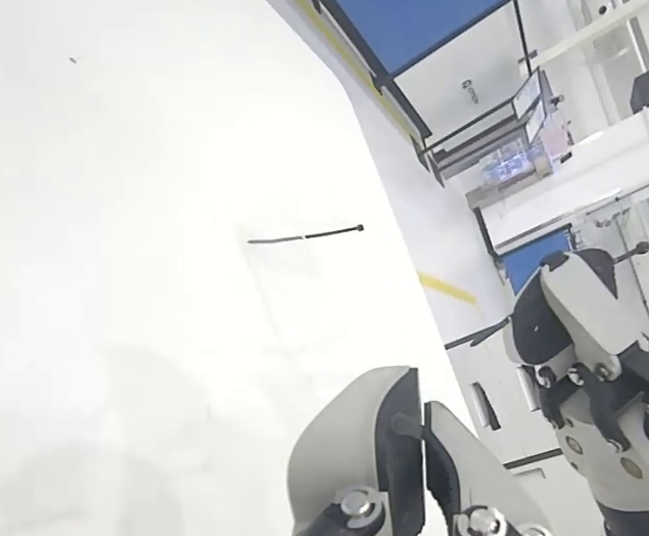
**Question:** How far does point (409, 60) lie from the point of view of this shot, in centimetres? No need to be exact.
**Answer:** 321 cm, roughly.

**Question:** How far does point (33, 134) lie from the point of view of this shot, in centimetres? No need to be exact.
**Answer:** 24 cm, roughly.

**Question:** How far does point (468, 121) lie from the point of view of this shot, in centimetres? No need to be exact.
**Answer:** 399 cm, roughly.

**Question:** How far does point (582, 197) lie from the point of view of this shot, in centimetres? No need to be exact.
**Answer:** 338 cm, roughly.

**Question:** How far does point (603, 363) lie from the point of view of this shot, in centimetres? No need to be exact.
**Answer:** 16 cm, roughly.

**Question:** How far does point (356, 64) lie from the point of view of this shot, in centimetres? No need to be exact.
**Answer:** 318 cm, roughly.

